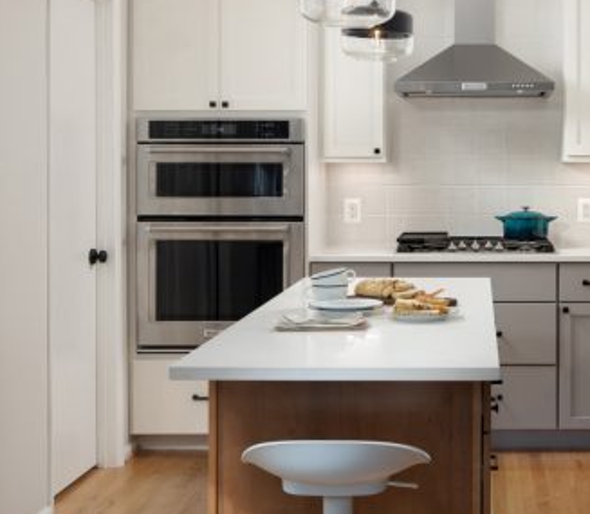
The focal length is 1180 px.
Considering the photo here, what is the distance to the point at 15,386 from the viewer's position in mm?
4236

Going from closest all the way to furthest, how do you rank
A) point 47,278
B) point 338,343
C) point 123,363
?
point 338,343 → point 47,278 → point 123,363

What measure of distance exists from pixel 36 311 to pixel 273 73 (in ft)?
5.91

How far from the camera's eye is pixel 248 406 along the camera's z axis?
276 cm

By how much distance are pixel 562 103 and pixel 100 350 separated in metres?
2.70

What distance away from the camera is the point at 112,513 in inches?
185

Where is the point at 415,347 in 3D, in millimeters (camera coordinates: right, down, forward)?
(297, 221, 2875)

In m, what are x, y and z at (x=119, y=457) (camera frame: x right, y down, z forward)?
(-0.81, 0.93, 5.50)

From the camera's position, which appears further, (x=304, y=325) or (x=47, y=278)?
(x=47, y=278)

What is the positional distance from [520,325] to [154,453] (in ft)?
6.16

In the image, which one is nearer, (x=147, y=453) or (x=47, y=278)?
(x=47, y=278)

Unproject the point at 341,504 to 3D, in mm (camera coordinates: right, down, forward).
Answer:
(93, 490, 2319)

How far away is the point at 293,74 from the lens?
5.60m

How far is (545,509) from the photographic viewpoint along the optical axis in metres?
4.58

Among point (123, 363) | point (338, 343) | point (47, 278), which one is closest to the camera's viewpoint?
point (338, 343)

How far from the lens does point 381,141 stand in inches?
234

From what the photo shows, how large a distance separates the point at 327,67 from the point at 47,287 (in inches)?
81.3

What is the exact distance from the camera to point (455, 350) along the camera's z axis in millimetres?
2797

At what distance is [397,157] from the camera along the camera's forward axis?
6254 mm

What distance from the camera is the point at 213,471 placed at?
2751 millimetres

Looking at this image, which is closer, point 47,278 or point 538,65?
point 47,278

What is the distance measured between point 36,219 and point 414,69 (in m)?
2.35

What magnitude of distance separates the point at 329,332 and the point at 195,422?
101 inches
